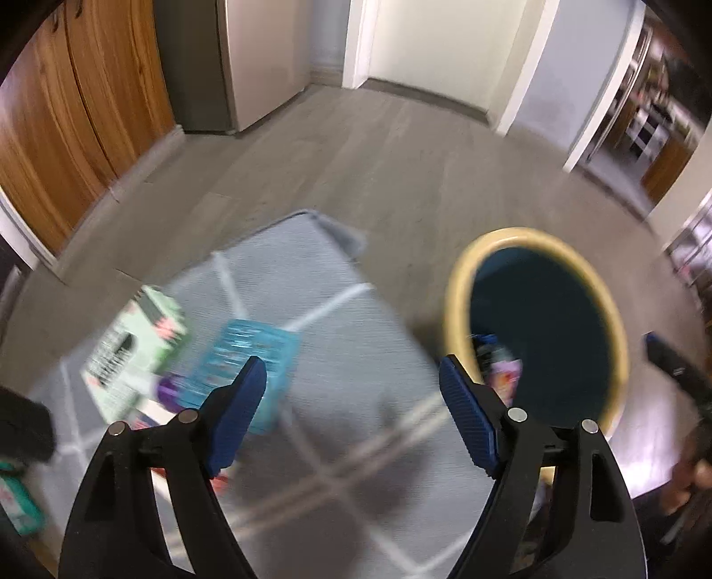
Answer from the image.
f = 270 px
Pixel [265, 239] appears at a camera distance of 26.6 centimetres.
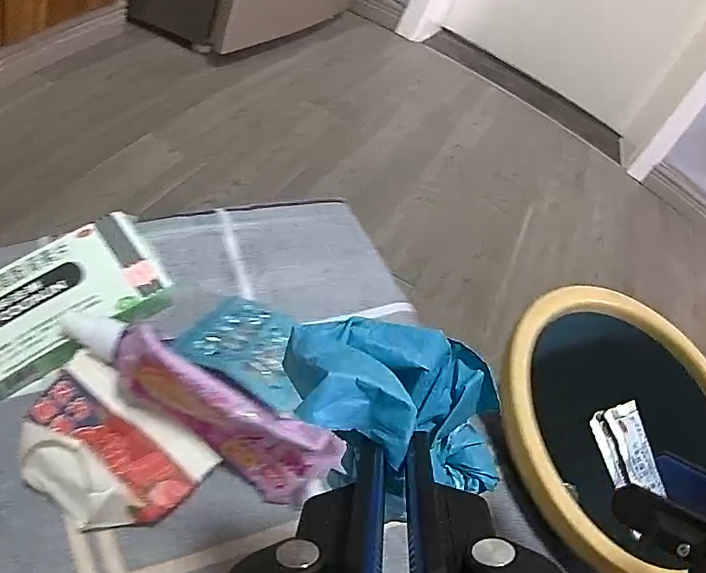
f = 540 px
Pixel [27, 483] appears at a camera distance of 22.5 centimetres.
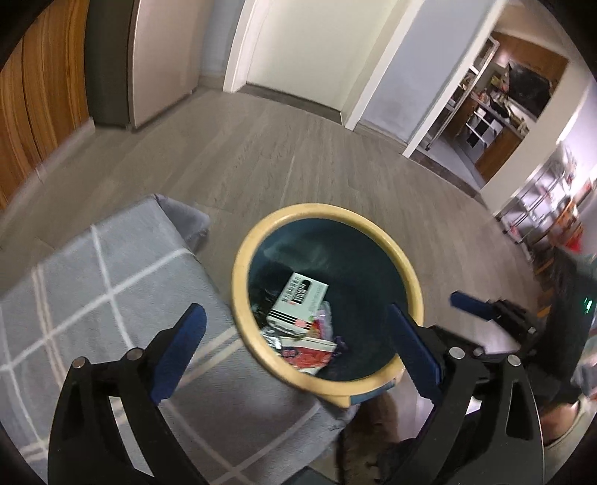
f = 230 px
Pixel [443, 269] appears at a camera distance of 78.0 centimetres.
